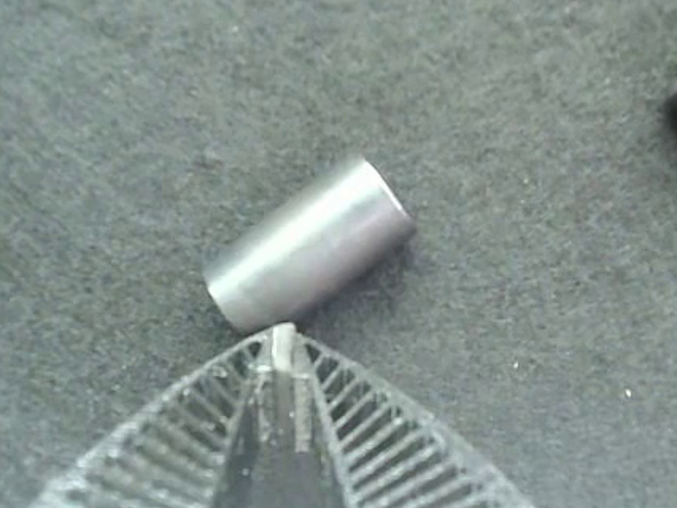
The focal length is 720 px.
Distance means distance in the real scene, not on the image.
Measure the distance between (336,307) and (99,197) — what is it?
0.181ft

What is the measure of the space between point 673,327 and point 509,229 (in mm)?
40

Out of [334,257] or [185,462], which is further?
[334,257]

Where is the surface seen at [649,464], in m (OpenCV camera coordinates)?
(0.065, 0.044, 0.151)

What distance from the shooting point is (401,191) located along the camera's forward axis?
5.98 inches

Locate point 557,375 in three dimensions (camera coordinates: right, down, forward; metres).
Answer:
(0.046, 0.026, 0.152)

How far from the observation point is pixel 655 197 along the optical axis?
5.85 inches

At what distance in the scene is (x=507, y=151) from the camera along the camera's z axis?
147 millimetres

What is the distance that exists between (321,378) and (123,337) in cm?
5.3

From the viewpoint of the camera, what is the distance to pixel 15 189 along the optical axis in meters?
0.155

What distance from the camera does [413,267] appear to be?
15.2cm

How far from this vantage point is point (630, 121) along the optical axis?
0.485 feet

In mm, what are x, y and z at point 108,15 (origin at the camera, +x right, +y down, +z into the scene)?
(-48, -50, 151)

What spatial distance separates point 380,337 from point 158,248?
0.051 metres

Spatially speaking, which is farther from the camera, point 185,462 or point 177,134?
point 177,134

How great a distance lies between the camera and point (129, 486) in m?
0.095

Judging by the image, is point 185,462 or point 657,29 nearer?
point 185,462

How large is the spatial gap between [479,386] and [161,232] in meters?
0.074

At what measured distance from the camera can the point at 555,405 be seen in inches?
5.99

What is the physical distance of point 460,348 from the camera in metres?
0.150
